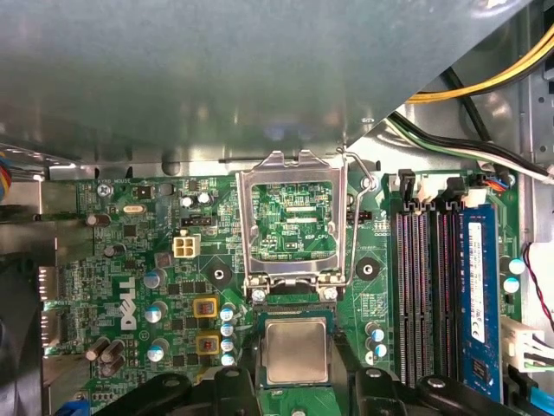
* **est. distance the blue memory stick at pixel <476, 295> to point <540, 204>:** 7.1 cm
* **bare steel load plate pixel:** <294, 217>
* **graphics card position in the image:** Not in view
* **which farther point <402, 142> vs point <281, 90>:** Point <402, 142>
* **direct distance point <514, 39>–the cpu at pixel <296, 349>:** 20.3 cm
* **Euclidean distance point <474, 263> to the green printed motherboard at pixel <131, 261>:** 16.5 cm
